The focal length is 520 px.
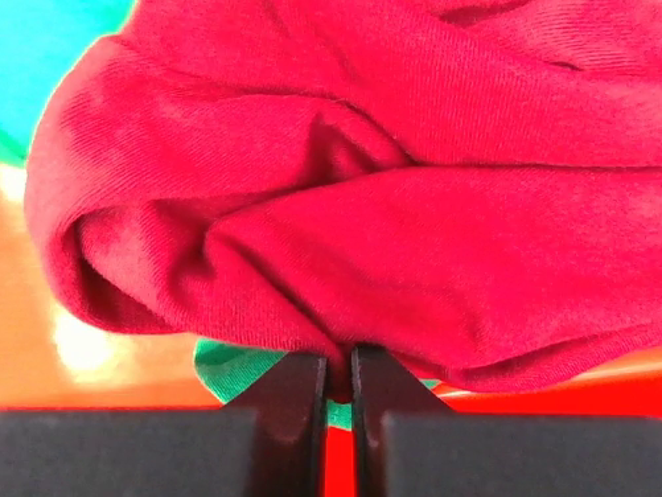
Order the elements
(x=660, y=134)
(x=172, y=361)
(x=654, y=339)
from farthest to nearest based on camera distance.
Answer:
(x=172, y=361), (x=654, y=339), (x=660, y=134)

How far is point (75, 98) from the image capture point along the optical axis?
0.11m

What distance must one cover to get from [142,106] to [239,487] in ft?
0.32

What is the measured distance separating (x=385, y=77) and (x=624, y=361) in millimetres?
151

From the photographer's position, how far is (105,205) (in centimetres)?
10.5

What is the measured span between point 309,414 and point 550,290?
0.224 ft

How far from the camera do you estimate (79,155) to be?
10.6cm

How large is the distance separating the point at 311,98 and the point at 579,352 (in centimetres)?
9.0

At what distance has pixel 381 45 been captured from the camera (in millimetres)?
109

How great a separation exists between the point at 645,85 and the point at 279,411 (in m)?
0.10

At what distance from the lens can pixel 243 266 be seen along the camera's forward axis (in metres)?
0.11

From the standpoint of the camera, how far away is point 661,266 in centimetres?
11.5

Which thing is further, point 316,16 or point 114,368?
point 114,368

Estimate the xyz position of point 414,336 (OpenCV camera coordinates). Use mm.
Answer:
(19, 20, 115)

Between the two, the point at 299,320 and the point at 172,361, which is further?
the point at 172,361

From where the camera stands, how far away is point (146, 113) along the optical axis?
4.36 inches

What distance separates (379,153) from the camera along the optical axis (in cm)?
12.0

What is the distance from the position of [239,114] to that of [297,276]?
0.04 metres

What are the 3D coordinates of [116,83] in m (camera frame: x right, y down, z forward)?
(-0.046, -0.035, 0.113)

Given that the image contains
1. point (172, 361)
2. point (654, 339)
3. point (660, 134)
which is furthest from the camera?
point (172, 361)

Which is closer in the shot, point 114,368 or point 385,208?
point 385,208

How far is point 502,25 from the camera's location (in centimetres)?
11.3

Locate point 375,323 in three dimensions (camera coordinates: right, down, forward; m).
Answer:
(0.010, 0.016, 0.113)
